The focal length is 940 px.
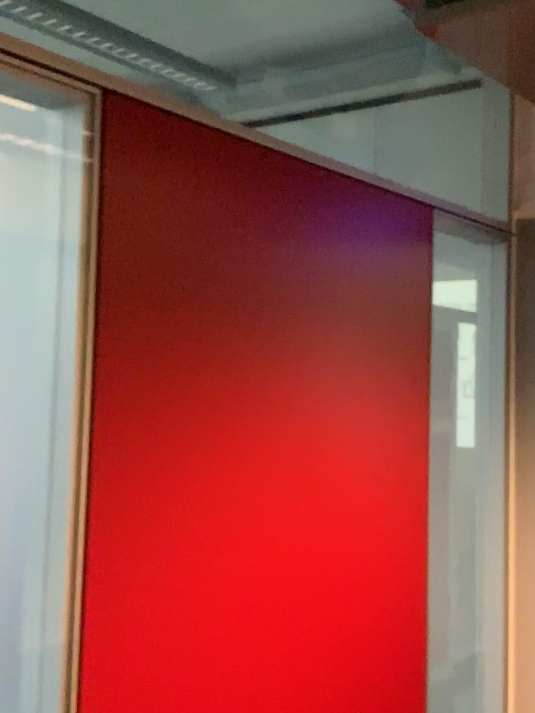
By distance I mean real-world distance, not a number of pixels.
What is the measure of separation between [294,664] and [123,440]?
2.07 feet

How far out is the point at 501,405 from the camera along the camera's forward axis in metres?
2.63

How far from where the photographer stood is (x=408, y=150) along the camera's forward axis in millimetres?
2684

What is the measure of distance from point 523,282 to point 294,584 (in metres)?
1.26

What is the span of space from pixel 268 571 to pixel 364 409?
422mm

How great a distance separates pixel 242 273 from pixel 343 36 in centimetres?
208

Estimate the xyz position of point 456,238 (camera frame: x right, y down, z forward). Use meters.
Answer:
(0.51, -0.32, 2.54)

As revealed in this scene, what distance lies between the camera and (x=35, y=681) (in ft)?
4.51

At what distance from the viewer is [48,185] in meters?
1.43

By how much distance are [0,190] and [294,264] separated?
605mm

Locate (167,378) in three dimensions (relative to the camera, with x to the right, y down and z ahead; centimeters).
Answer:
(-16, 3, 151)

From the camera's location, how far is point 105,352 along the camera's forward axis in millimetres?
1393

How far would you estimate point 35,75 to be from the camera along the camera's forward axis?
1.31 meters

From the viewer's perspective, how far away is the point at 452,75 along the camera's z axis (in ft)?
9.22

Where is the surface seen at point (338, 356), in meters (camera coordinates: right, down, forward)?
(0.14, 0.00, 1.89)

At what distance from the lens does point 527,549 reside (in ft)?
8.53

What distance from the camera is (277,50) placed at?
11.6 feet
